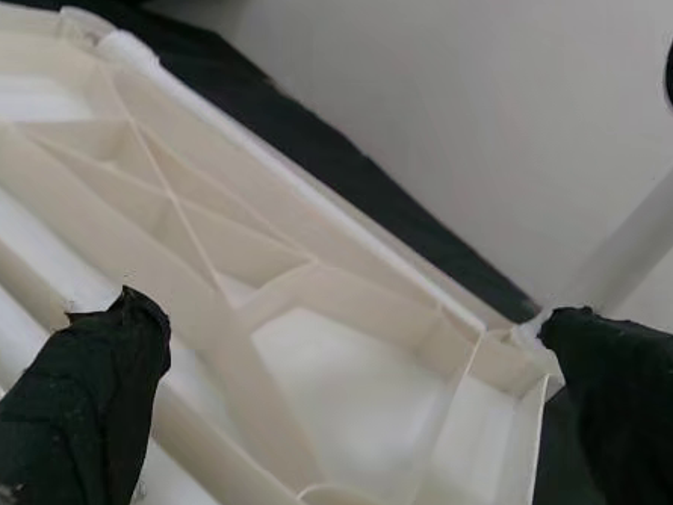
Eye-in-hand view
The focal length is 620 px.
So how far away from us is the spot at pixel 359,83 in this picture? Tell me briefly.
Measured from the camera, the spot at pixel 359,83 is 80.9cm away.
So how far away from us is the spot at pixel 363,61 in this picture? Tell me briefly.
Measured from the camera, the spot at pixel 363,61 is 80.3cm away.
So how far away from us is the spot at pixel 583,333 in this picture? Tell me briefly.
Measured from the camera, the spot at pixel 583,333 is 9.5cm away.
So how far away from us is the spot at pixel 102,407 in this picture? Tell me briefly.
Measured from the camera, the spot at pixel 102,407 is 7.2cm away.
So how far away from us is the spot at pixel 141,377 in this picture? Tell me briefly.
Measured from the camera, the spot at pixel 141,377 is 8.8cm away.
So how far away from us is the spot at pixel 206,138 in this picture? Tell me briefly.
Measured from the camera, the spot at pixel 206,138 is 44.7cm away.
